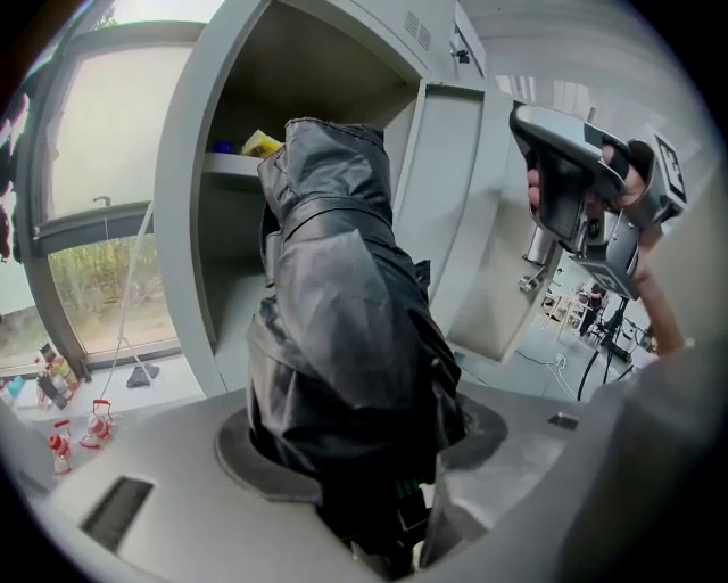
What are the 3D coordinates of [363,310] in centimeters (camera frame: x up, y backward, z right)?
(-0.8, -7.4, 0.0)

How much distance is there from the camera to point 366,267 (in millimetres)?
80

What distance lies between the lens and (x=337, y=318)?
0.073 m

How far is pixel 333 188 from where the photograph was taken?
0.353ft

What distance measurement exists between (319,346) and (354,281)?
0.033 metres

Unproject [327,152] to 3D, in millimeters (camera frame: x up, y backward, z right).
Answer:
(103, -105, -27)

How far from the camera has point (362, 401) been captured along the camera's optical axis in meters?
0.064

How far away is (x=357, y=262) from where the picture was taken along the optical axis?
8.0cm

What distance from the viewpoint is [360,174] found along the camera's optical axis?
0.359 ft

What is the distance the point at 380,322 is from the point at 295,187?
0.111 metres

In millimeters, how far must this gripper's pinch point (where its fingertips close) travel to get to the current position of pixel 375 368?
46

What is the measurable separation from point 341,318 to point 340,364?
20mm

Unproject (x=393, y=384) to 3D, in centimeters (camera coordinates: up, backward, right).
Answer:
(-4.0, -6.8, 1.3)

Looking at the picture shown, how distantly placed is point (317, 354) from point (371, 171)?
0.125 metres

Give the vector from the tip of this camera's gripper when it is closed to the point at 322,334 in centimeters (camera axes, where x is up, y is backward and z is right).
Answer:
(3.5, 3.8, -2.6)

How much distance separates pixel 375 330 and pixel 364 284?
2.1cm

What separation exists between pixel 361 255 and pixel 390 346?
1.72 inches

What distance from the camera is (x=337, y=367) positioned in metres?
0.069

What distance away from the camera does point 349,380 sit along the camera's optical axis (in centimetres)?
6.7

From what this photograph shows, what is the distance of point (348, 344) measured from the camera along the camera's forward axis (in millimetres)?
71
